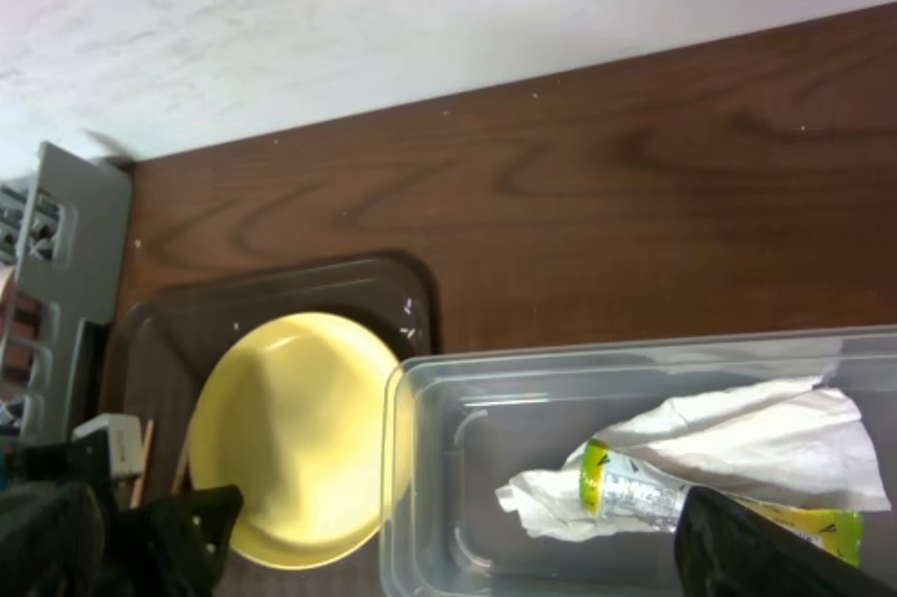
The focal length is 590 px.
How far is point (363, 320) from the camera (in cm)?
45.8
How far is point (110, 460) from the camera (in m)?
0.350
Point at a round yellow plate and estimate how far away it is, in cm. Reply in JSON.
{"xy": [287, 413], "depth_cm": 45.6}
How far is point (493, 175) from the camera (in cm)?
46.0
